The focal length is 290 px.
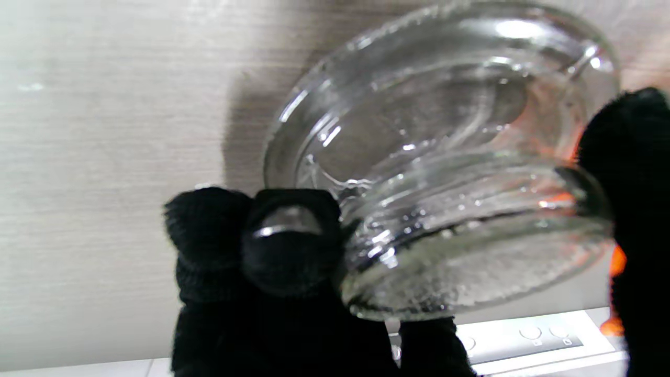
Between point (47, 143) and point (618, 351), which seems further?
point (618, 351)

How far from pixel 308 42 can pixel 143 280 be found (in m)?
0.165

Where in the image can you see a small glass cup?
[449, 172]

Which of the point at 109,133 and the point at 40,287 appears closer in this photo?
the point at 109,133

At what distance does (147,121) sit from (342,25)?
57 mm

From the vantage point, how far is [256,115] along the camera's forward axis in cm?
8.0

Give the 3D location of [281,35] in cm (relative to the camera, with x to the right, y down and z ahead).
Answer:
(-1.3, -3.3, 6.3)

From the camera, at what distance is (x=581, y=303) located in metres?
0.388

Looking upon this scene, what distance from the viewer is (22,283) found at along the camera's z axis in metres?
0.147

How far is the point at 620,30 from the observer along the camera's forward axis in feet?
0.230

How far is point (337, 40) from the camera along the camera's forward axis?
0.214 feet

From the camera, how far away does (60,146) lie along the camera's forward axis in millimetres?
80

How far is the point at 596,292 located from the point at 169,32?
0.474 metres

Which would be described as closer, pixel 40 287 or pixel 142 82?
pixel 142 82

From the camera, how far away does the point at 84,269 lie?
0.466 ft

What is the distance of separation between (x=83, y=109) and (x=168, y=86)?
0.079ft

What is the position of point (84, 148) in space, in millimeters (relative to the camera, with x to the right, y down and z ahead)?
(-75, -11, 82)

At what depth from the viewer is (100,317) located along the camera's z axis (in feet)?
0.663
